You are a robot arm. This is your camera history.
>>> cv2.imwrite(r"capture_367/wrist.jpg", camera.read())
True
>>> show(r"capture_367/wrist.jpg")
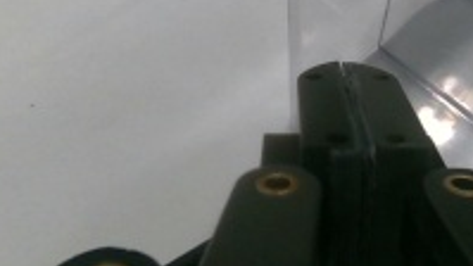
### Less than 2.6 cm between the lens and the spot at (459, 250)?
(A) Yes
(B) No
(B) No

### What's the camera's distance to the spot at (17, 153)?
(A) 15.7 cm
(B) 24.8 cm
(A) 15.7 cm

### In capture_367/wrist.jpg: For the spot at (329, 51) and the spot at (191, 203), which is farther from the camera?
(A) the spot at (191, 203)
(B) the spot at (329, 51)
(B) the spot at (329, 51)

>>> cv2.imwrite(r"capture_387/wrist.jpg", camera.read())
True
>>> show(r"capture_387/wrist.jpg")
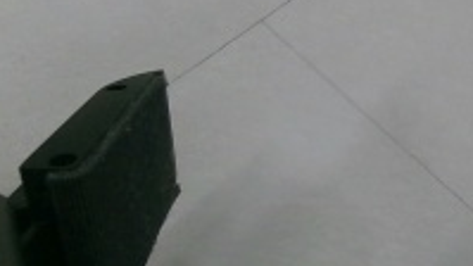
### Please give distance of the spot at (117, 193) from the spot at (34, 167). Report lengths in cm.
1.3 cm

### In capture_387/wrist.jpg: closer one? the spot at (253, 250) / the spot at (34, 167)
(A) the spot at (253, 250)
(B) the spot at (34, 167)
(B) the spot at (34, 167)

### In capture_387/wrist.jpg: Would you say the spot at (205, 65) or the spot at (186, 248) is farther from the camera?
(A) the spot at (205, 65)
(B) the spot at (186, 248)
(A) the spot at (205, 65)

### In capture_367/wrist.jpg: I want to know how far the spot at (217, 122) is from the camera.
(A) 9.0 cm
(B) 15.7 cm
(B) 15.7 cm

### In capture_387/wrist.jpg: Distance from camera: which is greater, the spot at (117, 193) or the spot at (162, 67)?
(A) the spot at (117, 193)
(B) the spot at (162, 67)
(B) the spot at (162, 67)

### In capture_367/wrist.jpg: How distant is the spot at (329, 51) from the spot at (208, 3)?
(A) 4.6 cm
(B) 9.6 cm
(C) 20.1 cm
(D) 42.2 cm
(A) 4.6 cm

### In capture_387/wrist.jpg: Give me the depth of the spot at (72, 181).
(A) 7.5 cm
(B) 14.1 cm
(A) 7.5 cm

